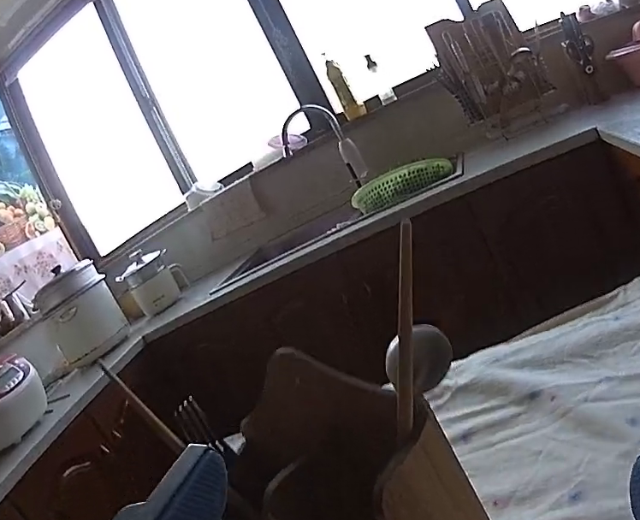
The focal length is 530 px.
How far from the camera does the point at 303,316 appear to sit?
1344 millimetres

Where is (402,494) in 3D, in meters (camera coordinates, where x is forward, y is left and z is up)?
(0.206, -0.032, -0.099)

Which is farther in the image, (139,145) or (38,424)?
(139,145)

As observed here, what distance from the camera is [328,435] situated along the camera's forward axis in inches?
10.71

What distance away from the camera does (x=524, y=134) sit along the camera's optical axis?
1.307m

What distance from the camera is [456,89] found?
4.635 feet

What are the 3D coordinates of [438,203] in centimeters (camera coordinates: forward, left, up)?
(116.5, -26.5, 13.0)

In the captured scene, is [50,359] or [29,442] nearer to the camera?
[29,442]

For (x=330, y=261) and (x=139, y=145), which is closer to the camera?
(x=330, y=261)

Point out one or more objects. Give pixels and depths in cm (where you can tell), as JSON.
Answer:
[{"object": "spoon", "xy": [420, 353], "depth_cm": 24.3}, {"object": "fork", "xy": [196, 422]}]

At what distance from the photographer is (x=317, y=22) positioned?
1793 millimetres

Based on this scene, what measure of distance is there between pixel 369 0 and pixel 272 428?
1.775 meters

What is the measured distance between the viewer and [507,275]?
1.177 meters

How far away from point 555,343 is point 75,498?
1110 mm

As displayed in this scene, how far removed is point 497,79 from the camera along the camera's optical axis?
4.519ft

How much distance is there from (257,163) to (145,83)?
64.6cm

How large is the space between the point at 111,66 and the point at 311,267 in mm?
1434

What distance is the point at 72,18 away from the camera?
198.7 centimetres
